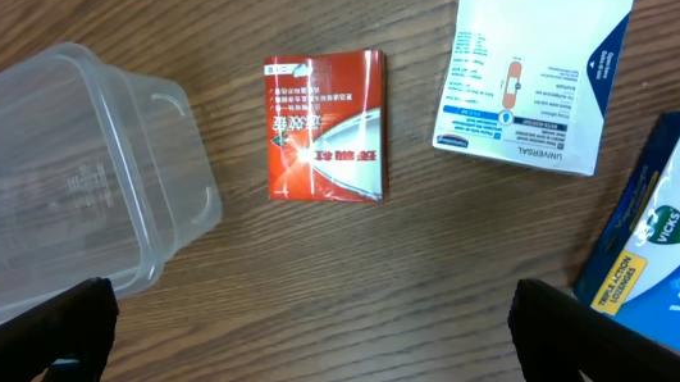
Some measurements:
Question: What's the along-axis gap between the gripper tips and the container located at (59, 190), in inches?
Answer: 8.8 in

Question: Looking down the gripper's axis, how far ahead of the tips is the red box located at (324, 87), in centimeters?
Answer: 16.5 cm

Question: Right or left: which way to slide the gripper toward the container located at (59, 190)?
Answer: left

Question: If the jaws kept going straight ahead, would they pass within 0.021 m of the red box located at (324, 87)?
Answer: yes

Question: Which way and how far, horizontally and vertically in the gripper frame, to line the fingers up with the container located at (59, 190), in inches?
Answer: left by 8.1 in, then down by 4.0 in

